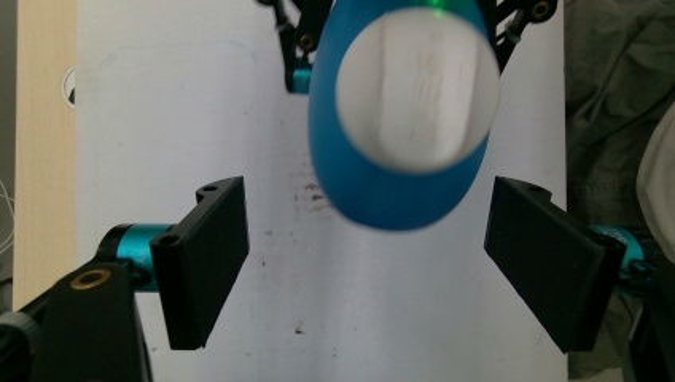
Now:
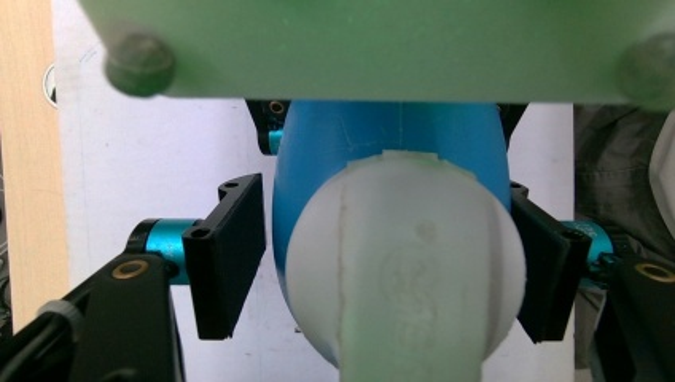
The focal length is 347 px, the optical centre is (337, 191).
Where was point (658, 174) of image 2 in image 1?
[644, 188]
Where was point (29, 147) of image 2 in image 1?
[43, 145]
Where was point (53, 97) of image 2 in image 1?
[71, 98]
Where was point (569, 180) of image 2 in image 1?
[561, 190]
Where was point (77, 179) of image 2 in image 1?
[89, 176]
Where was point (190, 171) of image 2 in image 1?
[200, 172]
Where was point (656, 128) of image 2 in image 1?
[642, 145]
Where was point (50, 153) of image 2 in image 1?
[63, 152]
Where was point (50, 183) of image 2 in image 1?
[61, 181]
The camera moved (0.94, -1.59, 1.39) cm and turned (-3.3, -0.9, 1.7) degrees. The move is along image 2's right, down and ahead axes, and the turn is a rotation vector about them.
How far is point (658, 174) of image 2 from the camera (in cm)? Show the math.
Match in image 1: (644, 188)
Lens distortion: small
Without the rotation = (644, 188) rotated by (3.3, 0.9, -1.7) degrees = (654, 158)
Disparity in y = 158 - 174 = -16 px
Pixels from centre = 158 - 191 = -33 px
Depth = (focal length × move down - pixels from centre × move ahead) / disparity = (347 × (-1.59) - (-33) × 1.39) / (-16) = (-551.73 - (-45.87)) / (-16) = -505.86 / (-16) = 31.6 cm
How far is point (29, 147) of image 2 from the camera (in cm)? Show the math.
Match in image 1: (43, 145)
Lens distortion: small
Without the rotation = (43, 145) rotated by (3.3, 0.9, -1.7) degrees = (48, 134)
Disparity in x = 48 - 29 = 19 px
Pixels from centre = 48 - 337 = -289 px
Depth = (focal length × move right - pixels from centre × move ahead) / disparity = (347 × 0.94 - (-289) × 1.39) / 19 = (326.18 - (-401.71)) / 19 = 727.89 / 19 = 38.3 cm
